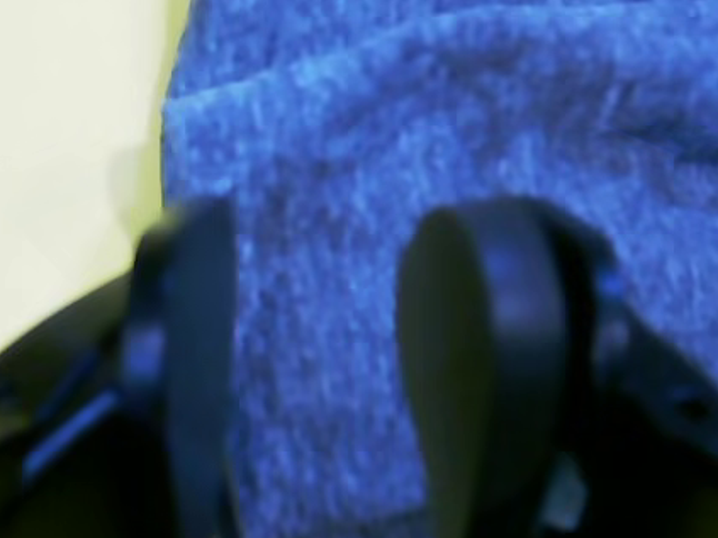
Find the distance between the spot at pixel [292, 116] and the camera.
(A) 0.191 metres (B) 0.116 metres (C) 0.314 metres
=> A
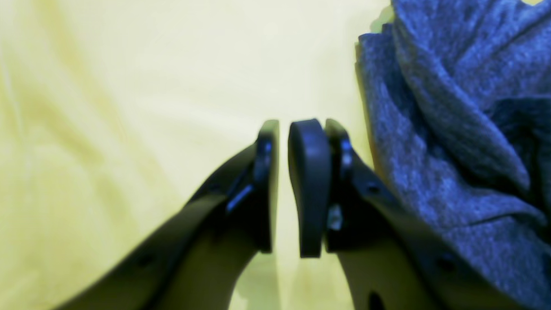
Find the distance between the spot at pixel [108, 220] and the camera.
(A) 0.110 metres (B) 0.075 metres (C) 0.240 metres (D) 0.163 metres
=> D
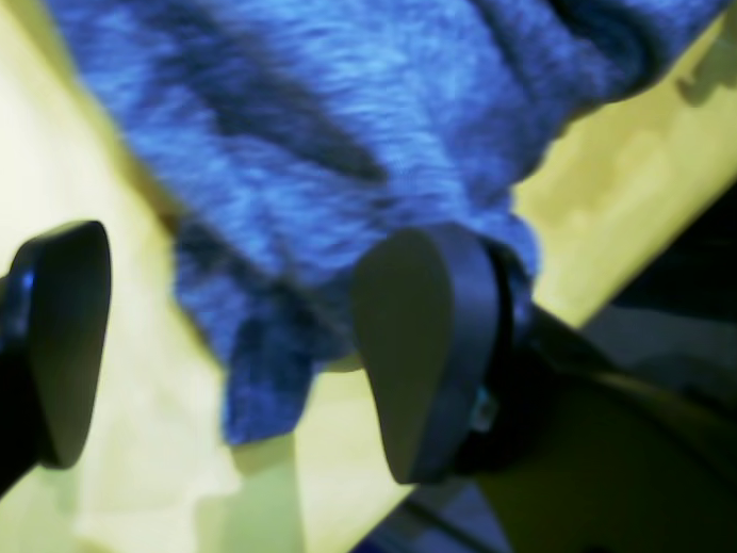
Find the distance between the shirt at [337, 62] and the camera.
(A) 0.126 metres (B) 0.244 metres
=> A
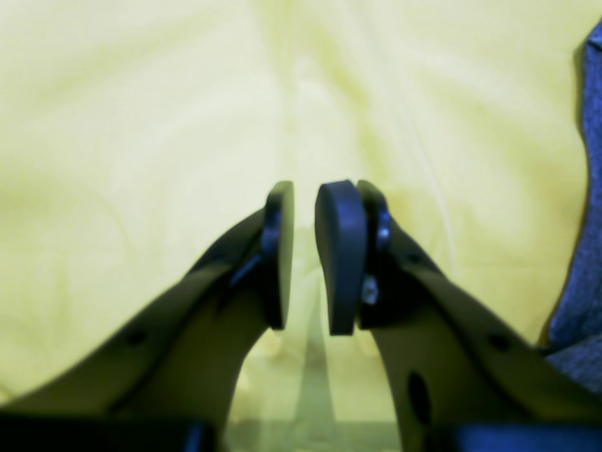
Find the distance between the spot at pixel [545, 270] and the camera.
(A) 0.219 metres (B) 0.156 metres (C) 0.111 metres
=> B
